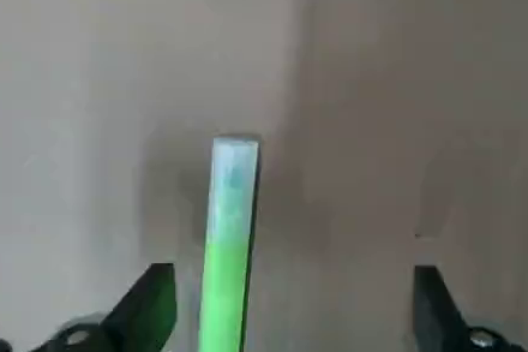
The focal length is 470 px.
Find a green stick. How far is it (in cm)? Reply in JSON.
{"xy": [226, 269], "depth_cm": 15.6}
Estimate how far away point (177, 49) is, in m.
0.160
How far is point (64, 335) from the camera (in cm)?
10.0
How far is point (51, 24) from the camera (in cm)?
16.0
